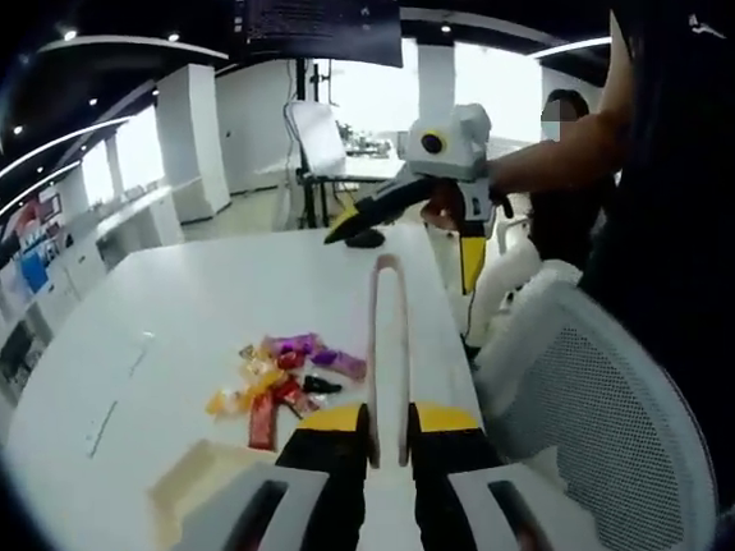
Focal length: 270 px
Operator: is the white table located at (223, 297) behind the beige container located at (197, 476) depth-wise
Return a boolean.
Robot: true
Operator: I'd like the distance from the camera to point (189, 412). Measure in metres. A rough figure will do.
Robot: The depth is 0.28 m.
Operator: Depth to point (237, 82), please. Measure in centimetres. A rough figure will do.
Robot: 345 cm, roughly.
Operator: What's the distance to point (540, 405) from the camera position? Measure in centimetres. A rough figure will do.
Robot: 23 cm or so.
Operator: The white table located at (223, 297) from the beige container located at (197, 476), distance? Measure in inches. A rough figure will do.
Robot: I get 15 in.
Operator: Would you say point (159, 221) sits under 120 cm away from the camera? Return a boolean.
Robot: false
